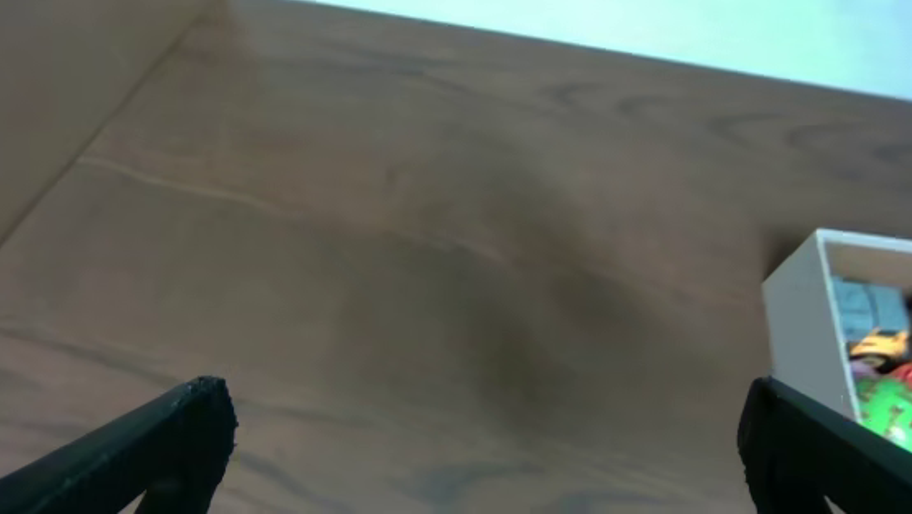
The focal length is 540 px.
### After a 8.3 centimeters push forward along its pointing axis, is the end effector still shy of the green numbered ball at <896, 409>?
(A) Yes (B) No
(A) Yes

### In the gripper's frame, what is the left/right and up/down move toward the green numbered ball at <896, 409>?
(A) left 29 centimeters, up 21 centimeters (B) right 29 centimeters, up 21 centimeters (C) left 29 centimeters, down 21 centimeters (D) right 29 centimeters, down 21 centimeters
(D) right 29 centimeters, down 21 centimeters

